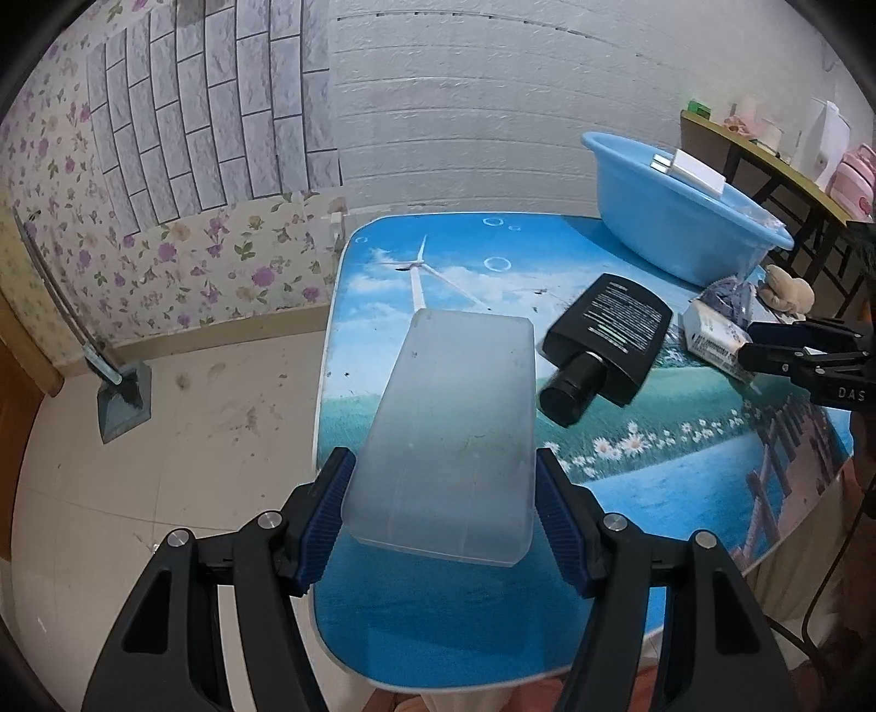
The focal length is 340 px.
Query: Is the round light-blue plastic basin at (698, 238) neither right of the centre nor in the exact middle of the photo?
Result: no
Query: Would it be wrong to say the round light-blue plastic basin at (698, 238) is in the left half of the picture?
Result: yes
